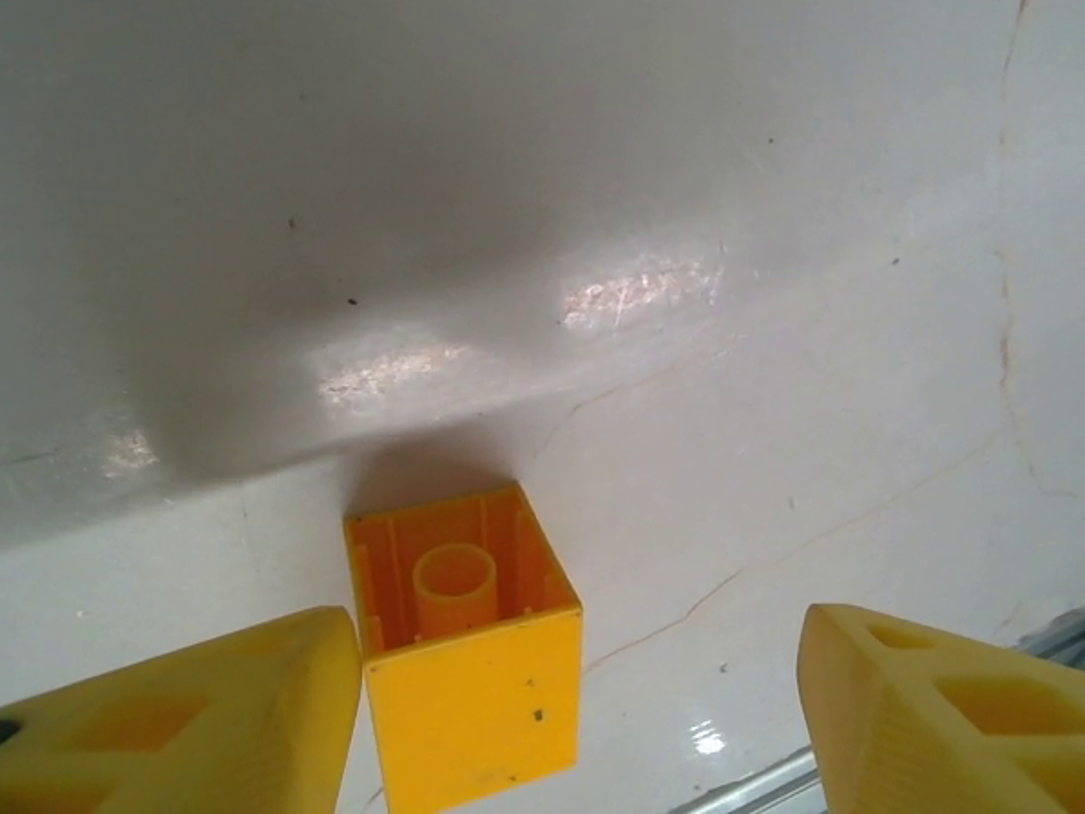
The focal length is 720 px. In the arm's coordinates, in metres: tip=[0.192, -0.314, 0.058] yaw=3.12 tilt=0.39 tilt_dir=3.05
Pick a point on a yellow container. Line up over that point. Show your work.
Yellow container: at (466, 600)
Where the gripper would land: (521, 537)
Gap right in the picture ≈ -0.011 m
Gap up in the picture ≈ -0.004 m
Picture right, in the arm's axes = (cos(yaw), sin(yaw)) = (cos(3.12), sin(3.12)) = (-1.000, 0.022)
Picture up, in the arm's axes = (-sin(yaw), cos(yaw)) = (-0.022, -1.000)
Move = gap right · picture right + gap up · picture up = -0.011 · (-1.000, 0.022) + (-0.004) · (-0.022, -1.000) = (0.011, 0.004) m
Target = tip + move = (0.192, -0.314) + (0.011, 0.004) = (0.203, -0.310) m
Length of the move = √(0.011² + 0.004²) = 0.012 m
Already lined up (within 0.02 m)? 0.012 < 0.02, so yes
